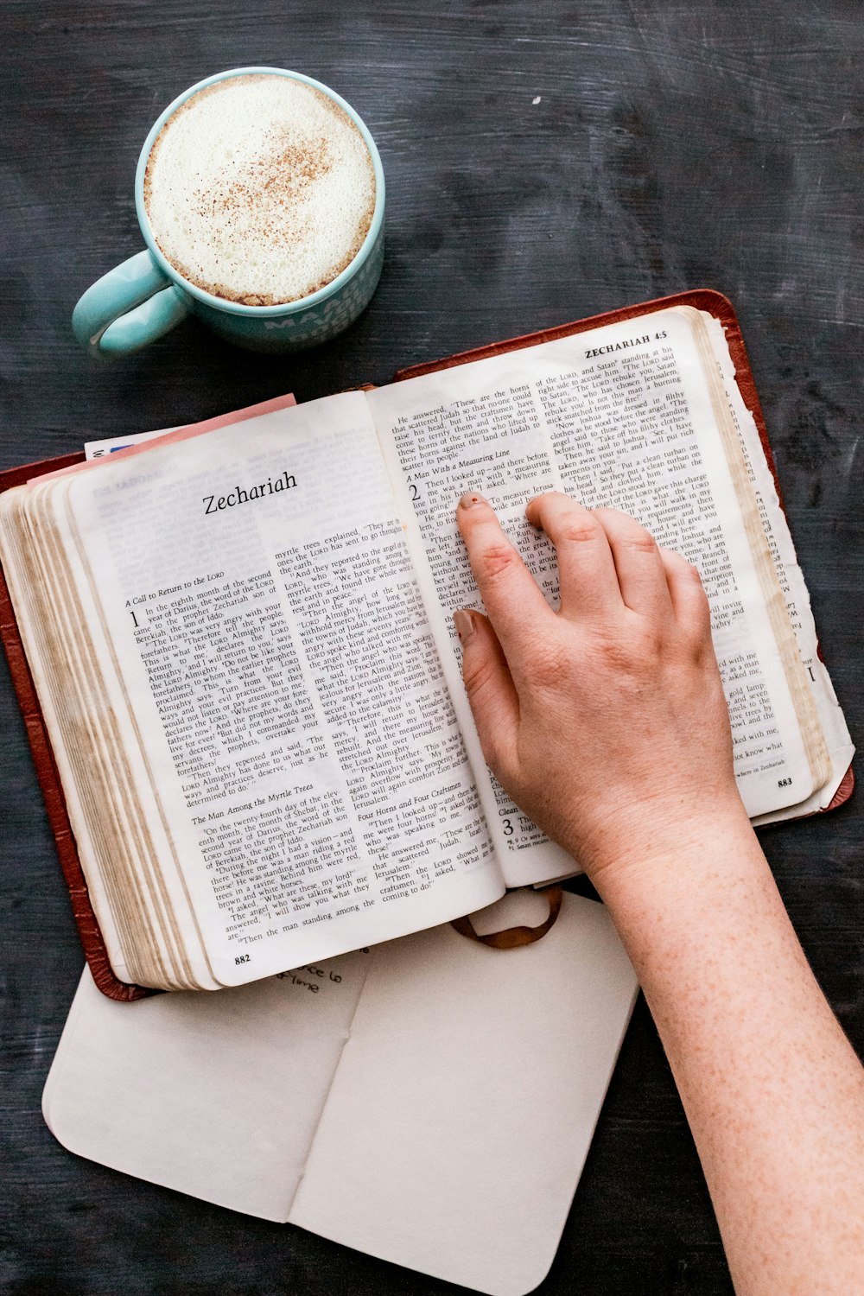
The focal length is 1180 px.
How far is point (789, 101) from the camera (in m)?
0.509
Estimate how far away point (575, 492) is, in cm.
49.5
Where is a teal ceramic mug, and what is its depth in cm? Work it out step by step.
Pixel: (174, 295)
Endpoints: (73, 324), (381, 225)
Size in pixels = √((381 - 73)² + (324 - 225)²) = 324 px
Real size ≈ 12.0 cm
Depth = focal length · real size / size in pixels = 1180 · 12.0 / 324 = 43.7 cm
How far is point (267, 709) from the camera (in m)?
0.490
